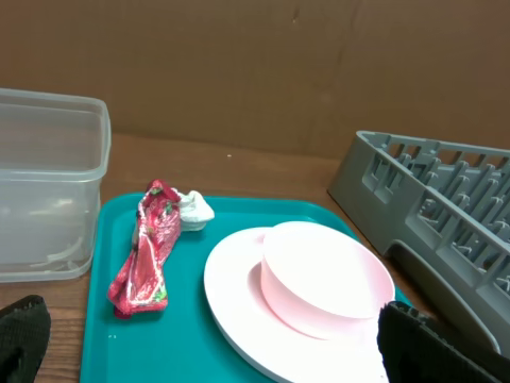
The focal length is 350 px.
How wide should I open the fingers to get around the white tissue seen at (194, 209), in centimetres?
Something like 3.4 cm.
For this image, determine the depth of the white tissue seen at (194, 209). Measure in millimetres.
Close to 370 mm.
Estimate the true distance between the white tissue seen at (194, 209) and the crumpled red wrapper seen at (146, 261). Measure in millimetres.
It comes to 89 mm.
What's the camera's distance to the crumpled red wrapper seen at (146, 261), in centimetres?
The crumpled red wrapper seen at (146, 261) sits about 30.1 cm away.
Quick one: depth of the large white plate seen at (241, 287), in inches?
12.6 in or so.
